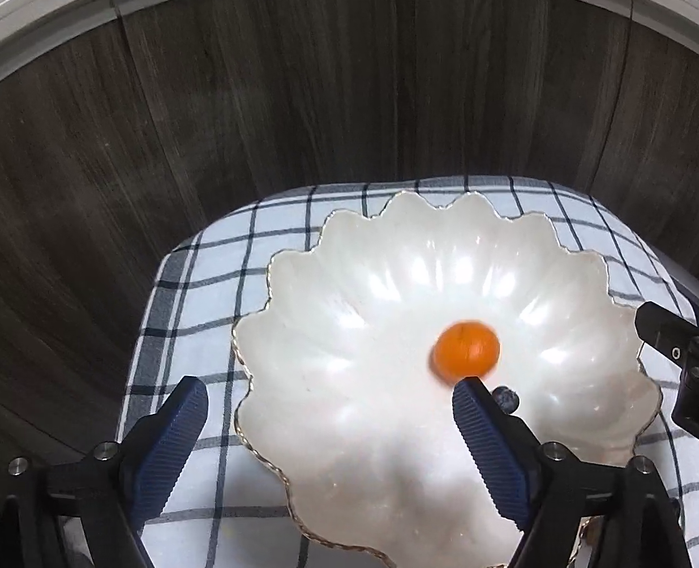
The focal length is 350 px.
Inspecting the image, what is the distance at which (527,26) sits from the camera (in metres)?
0.342

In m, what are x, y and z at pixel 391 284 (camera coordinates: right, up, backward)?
(0.036, 0.000, -0.291)

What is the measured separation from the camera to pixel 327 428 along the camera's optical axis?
0.215 meters

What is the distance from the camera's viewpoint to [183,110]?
332mm

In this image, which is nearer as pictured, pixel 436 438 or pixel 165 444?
pixel 165 444

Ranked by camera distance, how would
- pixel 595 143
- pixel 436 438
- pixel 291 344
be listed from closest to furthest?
pixel 436 438
pixel 291 344
pixel 595 143

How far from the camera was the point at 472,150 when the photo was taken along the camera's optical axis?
0.558 metres

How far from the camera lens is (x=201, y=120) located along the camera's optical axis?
35.7 cm

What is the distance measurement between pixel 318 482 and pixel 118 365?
0.415 metres

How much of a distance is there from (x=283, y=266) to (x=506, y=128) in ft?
1.485

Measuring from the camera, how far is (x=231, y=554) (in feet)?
0.539

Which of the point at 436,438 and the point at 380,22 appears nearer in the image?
the point at 436,438

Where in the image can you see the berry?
[506, 400]

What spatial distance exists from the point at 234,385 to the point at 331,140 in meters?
0.432

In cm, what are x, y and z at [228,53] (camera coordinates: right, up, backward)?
(-13.9, 27.6, -33.1)

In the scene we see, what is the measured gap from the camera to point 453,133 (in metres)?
0.563

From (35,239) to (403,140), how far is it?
2.117 feet

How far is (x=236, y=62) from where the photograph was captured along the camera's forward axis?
1.131ft
